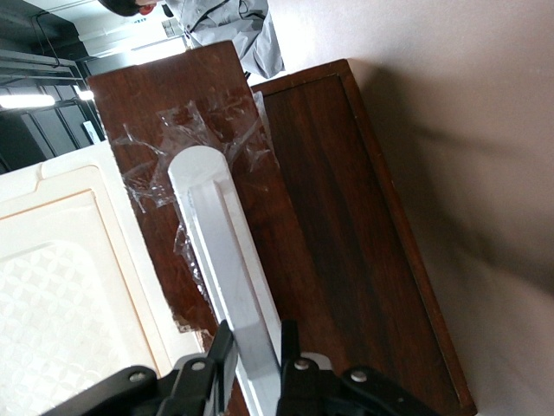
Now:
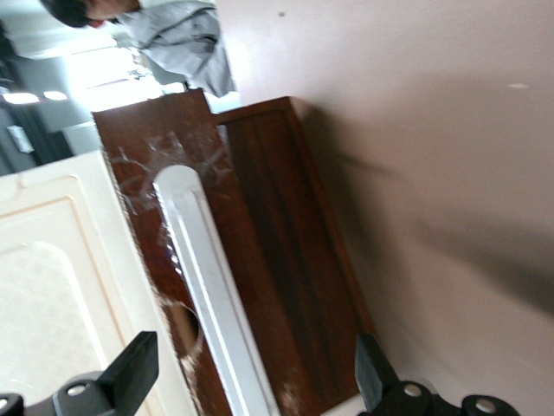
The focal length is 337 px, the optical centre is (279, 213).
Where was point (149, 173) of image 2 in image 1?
[162, 158]
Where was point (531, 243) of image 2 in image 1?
out of view
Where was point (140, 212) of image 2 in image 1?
[151, 210]
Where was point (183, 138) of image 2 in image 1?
[206, 109]
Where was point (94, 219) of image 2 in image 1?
[118, 215]
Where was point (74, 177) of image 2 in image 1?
[96, 166]
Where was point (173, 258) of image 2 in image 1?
[195, 272]
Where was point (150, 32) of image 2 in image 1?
[197, 14]
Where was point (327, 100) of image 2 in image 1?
[398, 54]
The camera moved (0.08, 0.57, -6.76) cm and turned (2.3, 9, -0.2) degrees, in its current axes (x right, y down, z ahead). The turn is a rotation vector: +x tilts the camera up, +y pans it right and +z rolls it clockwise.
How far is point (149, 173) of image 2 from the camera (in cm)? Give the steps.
In image 1: (162, 158)
Lens distortion: small
With the camera's turn undone = (162, 158) rotated by (-2.3, -9, 0.2) degrees = (100, 168)
Shift in x = 100 − 149 = -49 px
Pixels from centre = 100 − 279 = -179 px
Depth = (focal length × move right − pixels from centre × move ahead) / shift = (337 × 0.08 − (-179) × (-6.76)) / (-49) = (26.96 − 1210.04) / (-49) = -1183.08 / (-49) = 24.1 cm
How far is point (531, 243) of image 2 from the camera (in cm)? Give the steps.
In image 1: out of view, so can't triangulate
Estimated depth ≈ 16.4 cm
